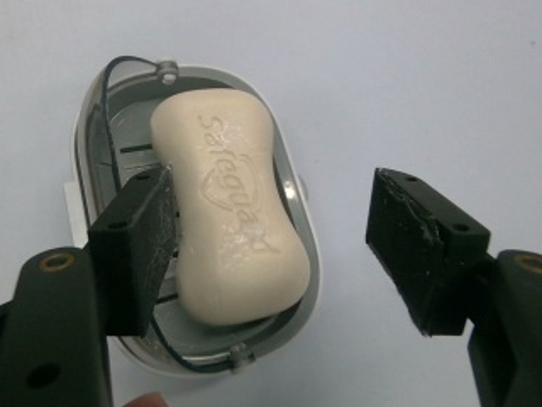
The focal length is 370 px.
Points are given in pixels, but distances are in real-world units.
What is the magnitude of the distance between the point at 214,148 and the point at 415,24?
176 mm

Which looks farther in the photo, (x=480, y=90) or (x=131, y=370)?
(x=480, y=90)

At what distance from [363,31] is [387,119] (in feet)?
0.197

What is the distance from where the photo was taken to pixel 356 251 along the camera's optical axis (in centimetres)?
19.7

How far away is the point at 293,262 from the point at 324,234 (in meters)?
0.064

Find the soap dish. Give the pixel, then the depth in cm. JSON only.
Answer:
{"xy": [88, 134], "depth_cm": 14.6}

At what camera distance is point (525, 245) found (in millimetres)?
210

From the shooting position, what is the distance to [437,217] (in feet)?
0.273

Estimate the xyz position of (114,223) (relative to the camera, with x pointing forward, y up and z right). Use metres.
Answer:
(0.077, -0.004, -0.033)

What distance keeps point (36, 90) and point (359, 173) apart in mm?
182

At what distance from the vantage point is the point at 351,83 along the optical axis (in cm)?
22.1

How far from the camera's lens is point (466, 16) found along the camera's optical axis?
0.806 ft

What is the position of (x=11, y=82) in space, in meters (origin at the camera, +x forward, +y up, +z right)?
(0.188, 0.065, -0.140)

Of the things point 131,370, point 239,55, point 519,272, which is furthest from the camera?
point 239,55

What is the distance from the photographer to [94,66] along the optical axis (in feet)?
0.650

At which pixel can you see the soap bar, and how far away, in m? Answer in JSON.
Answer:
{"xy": [232, 211], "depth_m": 0.135}

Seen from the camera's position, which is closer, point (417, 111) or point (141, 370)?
point (141, 370)

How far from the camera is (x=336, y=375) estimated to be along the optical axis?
0.180 metres

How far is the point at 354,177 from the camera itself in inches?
8.13
